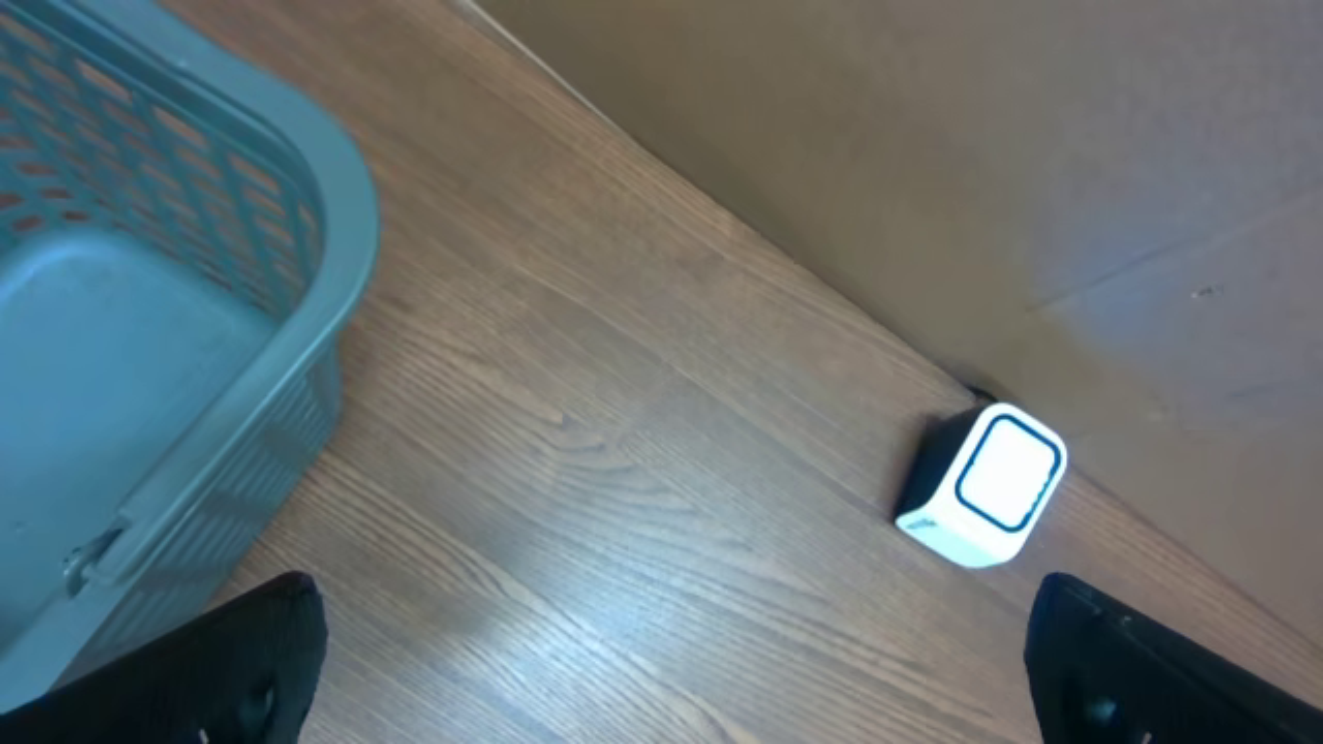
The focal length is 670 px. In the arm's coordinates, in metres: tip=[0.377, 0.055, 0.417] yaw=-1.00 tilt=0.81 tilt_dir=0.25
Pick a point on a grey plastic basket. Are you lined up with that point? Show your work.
Grey plastic basket: at (176, 164)
Going straight down, the gripper lands at: (475, 588)
Error right in the image ≈ -0.167 m
Error up in the image ≈ 0.193 m
Image right, in the arm's axes = (cos(yaw), sin(yaw)) = (cos(-1.00), sin(-1.00)) = (0.540, -0.841)
Image up, in the arm's axes = (-sin(yaw), cos(yaw)) = (0.841, 0.540)
Move = error right × image right + error up × image up = -0.167 × (0.540, -0.841) + 0.193 × (0.841, 0.540) = (0.072, 0.245) m
New position = tip + move = (0.377, 0.055) + (0.072, 0.245) = (0.449, 0.300) m
Length of the move = √(0.072² + 0.245²) = 0.255 m
Lined up (within 0.02 m)? 0.255 ≥ 0.02, so no
